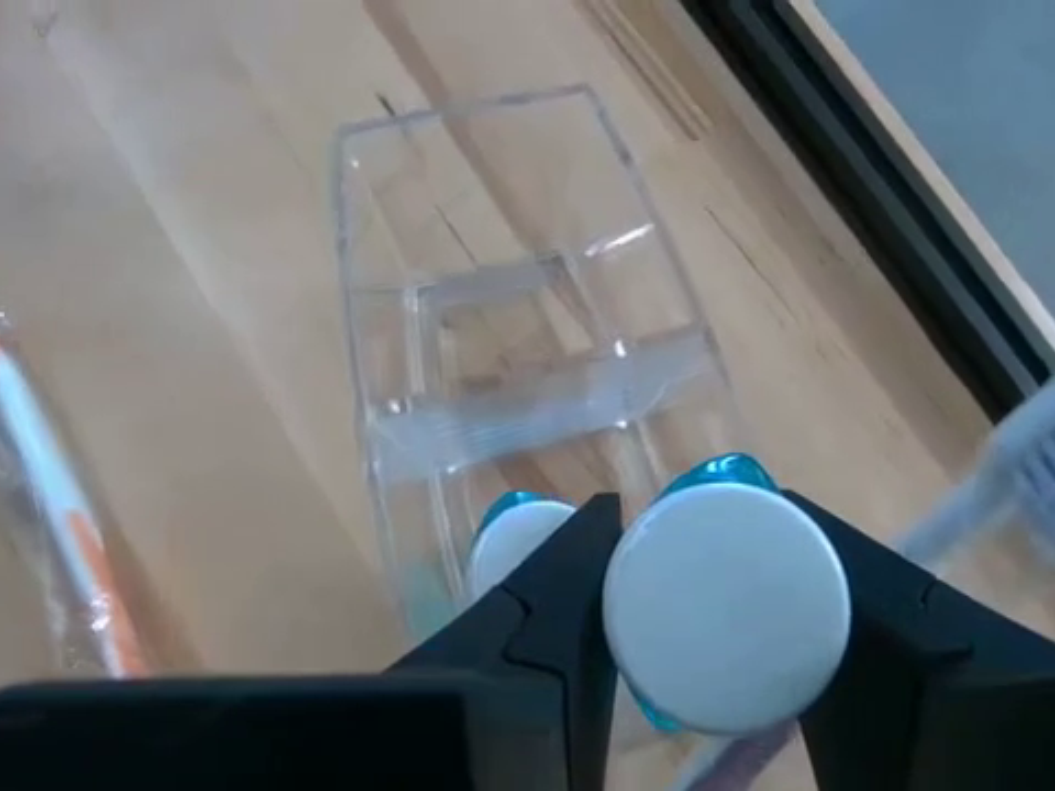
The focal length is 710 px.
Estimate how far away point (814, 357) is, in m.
0.22
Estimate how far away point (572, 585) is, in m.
0.07
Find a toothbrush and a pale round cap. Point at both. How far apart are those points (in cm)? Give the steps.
Toothbrush: at (56, 486), depth: about 18.2 cm
Pale round cap: at (724, 578), depth: about 6.6 cm
Gap in the image plane: about 15.8 cm
Depth gap = 18.2 - 6.6 = 11.6 cm
Total distance = sqrt(gap in the image plane^2 + depth gap^2) = sqrt(15.8^2 + 11.6^2) = 19.6 cm
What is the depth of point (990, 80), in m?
1.19
